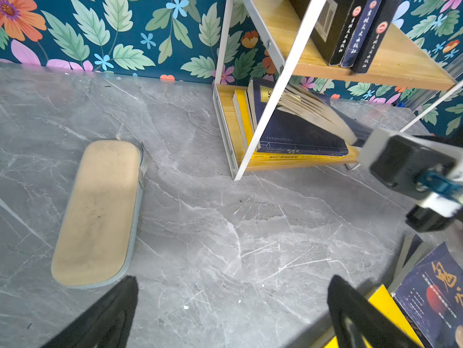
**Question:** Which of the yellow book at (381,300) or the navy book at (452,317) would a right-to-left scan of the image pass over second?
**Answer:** the yellow book

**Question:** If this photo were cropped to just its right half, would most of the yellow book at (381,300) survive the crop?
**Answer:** yes

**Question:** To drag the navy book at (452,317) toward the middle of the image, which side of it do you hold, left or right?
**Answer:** left

